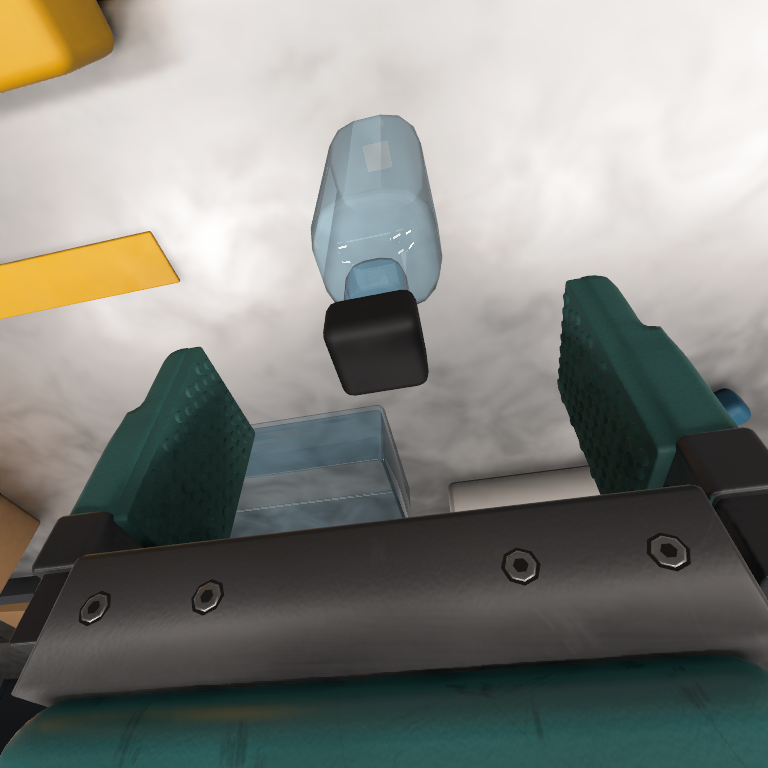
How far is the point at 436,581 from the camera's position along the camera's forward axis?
0.060 m

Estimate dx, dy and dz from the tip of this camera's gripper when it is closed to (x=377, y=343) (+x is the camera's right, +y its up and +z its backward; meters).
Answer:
(-0.003, 0.007, 0.000)

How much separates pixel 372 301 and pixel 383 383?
0.99 inches

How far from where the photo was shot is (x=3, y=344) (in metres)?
0.357

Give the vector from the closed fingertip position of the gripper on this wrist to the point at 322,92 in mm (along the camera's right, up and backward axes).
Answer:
(-33, 148, -111)

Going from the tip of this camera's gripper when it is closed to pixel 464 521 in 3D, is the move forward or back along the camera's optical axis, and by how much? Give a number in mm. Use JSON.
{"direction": "back", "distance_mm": 66}

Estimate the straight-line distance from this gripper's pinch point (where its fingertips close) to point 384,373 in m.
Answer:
0.008

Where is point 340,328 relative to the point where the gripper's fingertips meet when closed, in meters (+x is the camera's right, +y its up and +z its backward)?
(-0.013, 0.011, 0.001)

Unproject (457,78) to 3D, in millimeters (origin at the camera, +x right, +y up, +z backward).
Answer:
(38, 157, -238)

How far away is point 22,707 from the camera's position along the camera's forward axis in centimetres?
277.0

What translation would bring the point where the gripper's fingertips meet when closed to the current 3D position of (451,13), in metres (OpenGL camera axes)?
(0.031, 0.171, -0.088)

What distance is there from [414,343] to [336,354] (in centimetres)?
2.3

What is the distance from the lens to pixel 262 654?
2.29 inches

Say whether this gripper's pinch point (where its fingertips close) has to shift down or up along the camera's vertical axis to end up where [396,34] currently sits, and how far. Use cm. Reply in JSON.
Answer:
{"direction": "up", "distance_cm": 16.6}

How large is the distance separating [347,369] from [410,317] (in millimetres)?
25

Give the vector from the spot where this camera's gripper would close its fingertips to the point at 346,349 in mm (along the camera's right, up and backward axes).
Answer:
(-12, 5, -1)

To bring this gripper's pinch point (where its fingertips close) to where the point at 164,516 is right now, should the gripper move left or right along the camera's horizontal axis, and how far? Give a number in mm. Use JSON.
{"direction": "left", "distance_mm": 48}

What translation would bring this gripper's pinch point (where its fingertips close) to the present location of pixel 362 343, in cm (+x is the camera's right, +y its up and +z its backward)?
(-0.7, 0.7, 0.0)

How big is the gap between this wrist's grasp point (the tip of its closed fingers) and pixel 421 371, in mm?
13

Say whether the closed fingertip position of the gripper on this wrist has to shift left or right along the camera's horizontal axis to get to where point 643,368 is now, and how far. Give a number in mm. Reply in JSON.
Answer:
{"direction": "right", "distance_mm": 47}
